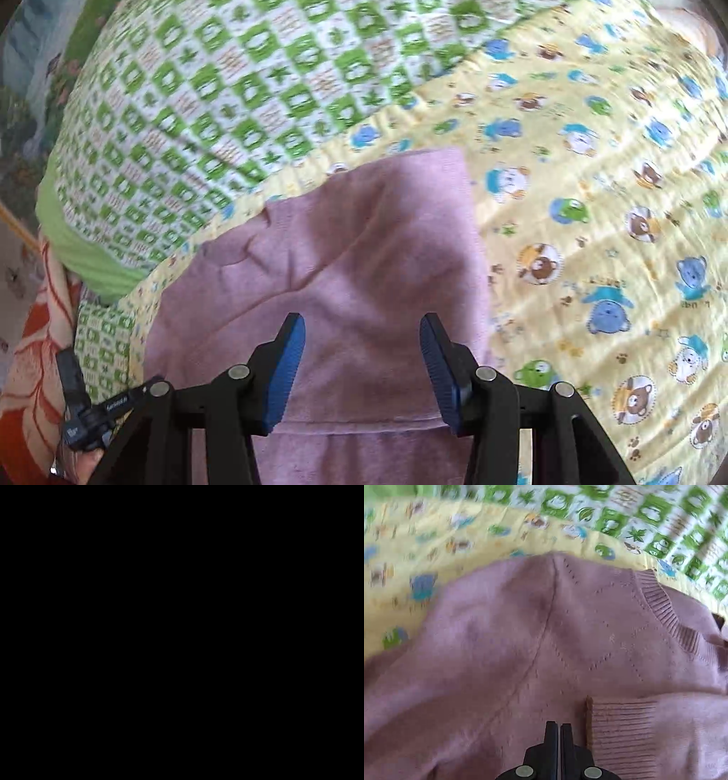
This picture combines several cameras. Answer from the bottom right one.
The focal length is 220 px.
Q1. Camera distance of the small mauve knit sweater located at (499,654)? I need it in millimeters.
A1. 158 millimeters

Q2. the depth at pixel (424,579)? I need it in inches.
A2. 7.3 inches

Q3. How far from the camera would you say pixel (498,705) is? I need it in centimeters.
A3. 13.8 centimeters

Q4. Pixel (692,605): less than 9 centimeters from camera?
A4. No

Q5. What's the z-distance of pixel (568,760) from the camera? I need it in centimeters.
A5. 7.7 centimeters

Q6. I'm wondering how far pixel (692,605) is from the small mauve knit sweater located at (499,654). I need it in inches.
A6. 8.8 inches

